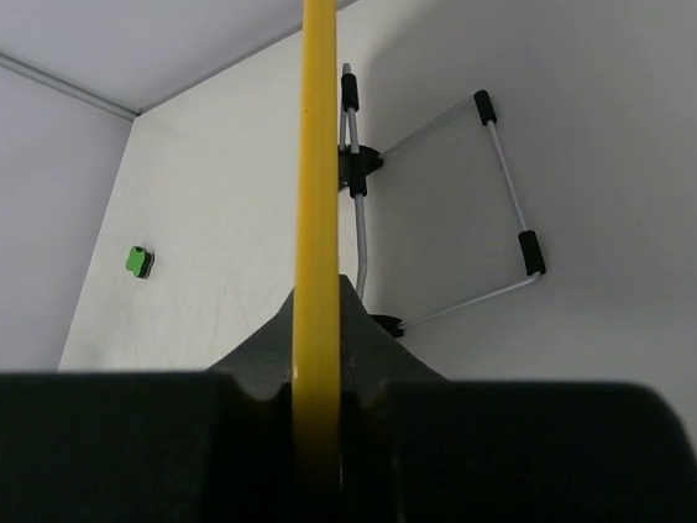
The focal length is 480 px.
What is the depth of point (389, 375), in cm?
8.0
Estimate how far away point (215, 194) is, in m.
0.647
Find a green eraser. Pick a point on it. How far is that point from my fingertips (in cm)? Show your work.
Where the fingertips would meet: at (324, 289), depth ≈ 14.9 cm
Green eraser: at (139, 260), depth ≈ 74.6 cm
Forward = object depth − fingertip depth = 74.6 − 14.9 = 59.7 cm
Right of the fingertips ≈ -29.3 cm
Down from the fingertips ≈ 2.5 cm
Straight-line distance = √(forward² + right² + down²) = √(59.7² + (-29.3)² + 2.5²) = 66.5 cm
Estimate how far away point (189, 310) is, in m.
0.603
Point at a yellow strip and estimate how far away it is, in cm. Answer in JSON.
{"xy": [315, 343], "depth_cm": 8.3}
